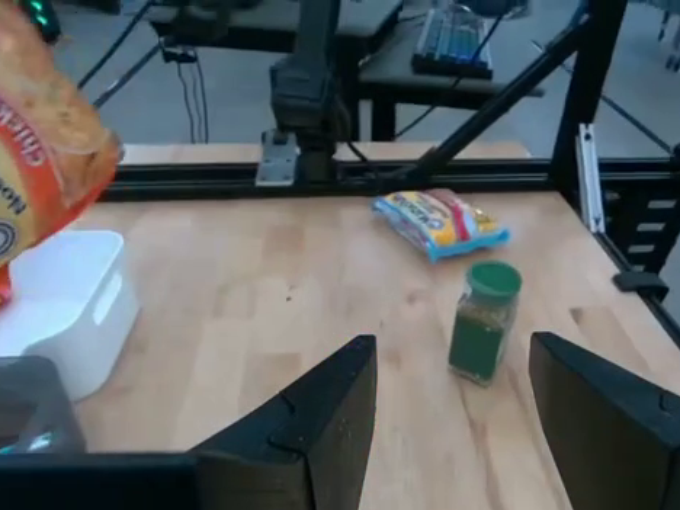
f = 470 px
Query: Compute the lateral displacement of the green lid from the center of the fingertips. (in m)
Result: right: 0.058
Query: What side-to-side motion aligns the claw with the spice jar, in m?
Result: right: 0.051
Query: How far away along the pointing direction is the spice jar from the gripper fingertips, in m? Number only.
Result: 0.240
Query: How far away along the pointing direction is the green lid from the gripper fingertips, in m? Number only.
Result: 0.249
